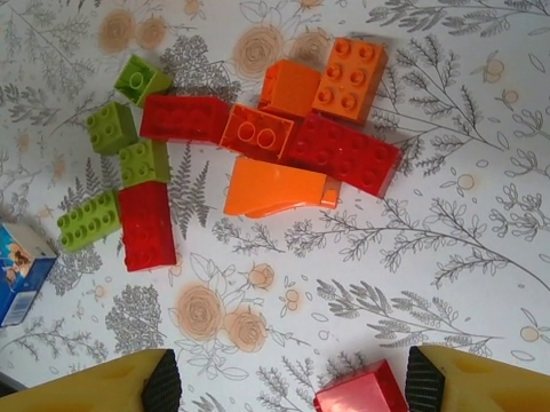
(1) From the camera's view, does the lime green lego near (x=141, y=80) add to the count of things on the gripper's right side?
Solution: no
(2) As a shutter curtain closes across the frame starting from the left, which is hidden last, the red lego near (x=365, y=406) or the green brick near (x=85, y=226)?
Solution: the red lego
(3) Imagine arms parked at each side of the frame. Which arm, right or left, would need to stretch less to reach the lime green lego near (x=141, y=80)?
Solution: left
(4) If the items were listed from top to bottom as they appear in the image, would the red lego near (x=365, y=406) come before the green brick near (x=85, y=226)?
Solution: no
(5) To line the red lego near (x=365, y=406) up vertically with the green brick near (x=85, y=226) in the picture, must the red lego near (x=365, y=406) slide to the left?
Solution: yes
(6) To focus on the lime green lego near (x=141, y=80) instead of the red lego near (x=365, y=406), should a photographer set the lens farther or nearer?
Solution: farther
